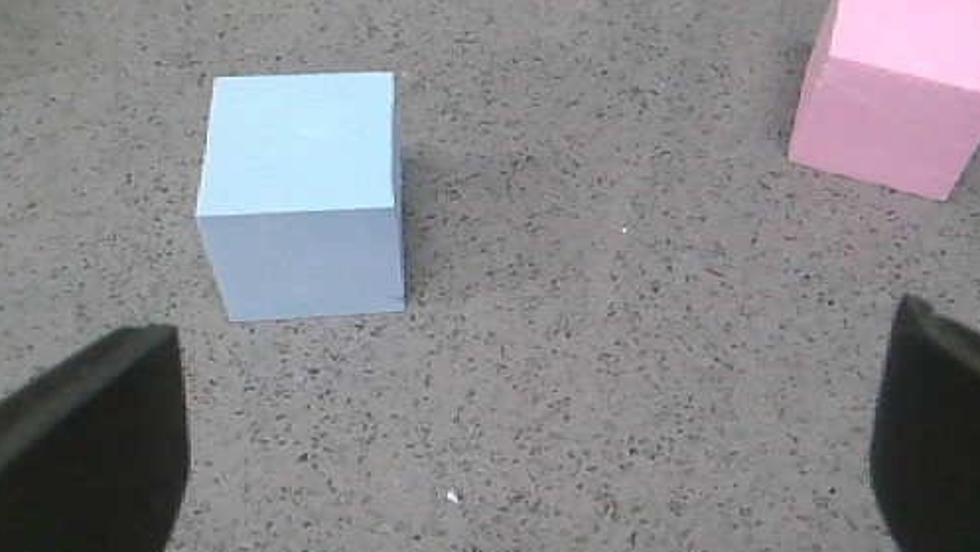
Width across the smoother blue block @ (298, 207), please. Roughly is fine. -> About 6 centimetres, judging by the image.
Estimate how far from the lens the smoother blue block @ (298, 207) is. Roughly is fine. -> Approximately 30 centimetres.
